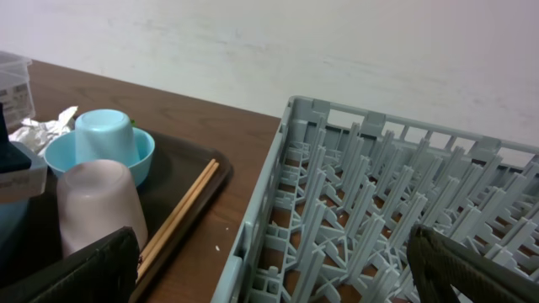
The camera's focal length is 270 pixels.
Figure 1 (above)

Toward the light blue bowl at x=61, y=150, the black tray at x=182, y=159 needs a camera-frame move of 11.6 centimetres to the left, 1.3 centimetres up and 9.5 centimetres back.
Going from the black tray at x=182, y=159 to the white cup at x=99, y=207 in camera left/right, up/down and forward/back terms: 0.4 centimetres to the left, 3.3 centimetres down and 20.1 centimetres back.
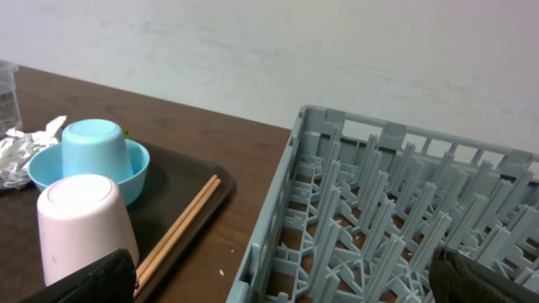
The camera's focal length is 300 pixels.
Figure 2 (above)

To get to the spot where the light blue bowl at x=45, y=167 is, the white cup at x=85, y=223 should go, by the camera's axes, 10.8 centimetres to the left, 3.9 centimetres up and 10.2 centimetres forward.
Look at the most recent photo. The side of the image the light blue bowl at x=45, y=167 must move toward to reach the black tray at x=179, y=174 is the right.
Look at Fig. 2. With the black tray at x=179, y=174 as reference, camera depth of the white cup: closer.
